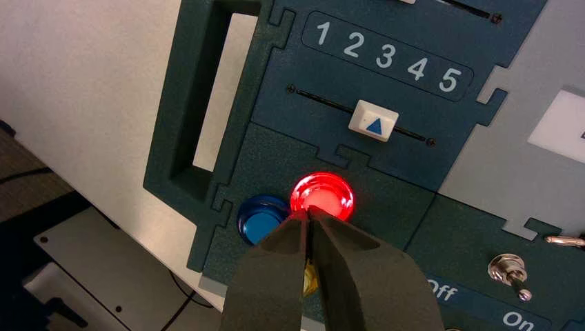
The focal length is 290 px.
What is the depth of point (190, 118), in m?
0.157
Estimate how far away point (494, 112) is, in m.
0.132
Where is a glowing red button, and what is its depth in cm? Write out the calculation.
Location: (321, 189)
Endpoints: (293, 188), (353, 200)
Apparent span = sqrt((353 - 293)^2 + (200 - 188)^2) = 61 px
Actual span ≈ 3.1 cm
Depth = focal length * actual span / apparent span = 290 * 3.1 / 61 = 14.7 cm
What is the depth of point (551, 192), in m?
0.138
